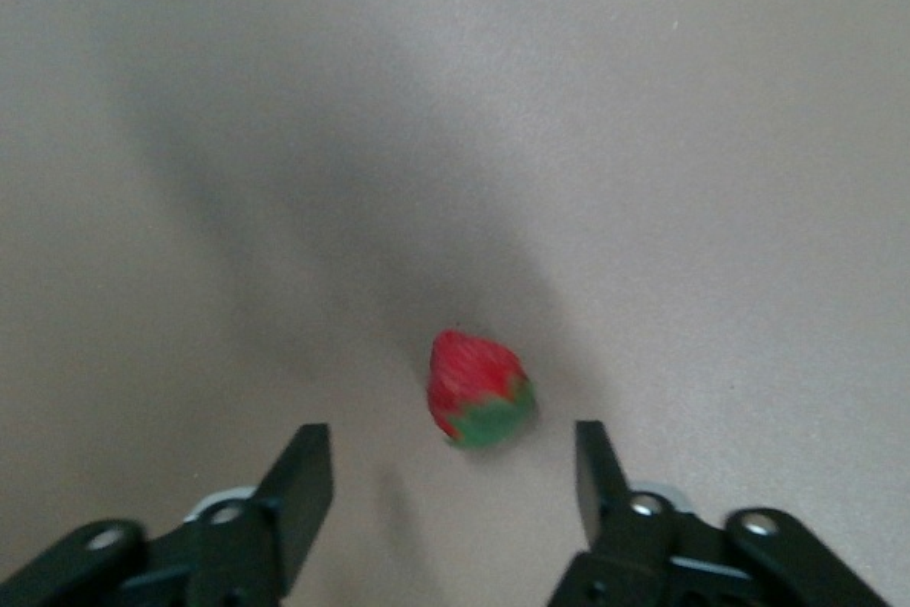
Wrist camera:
Question: How would you describe where the strawberry seen at <481, 392> is, relative to the fingers, on all three gripper axes in centimeters?
Answer: 0.7 centimeters right / 1.7 centimeters up / 0.6 centimeters forward

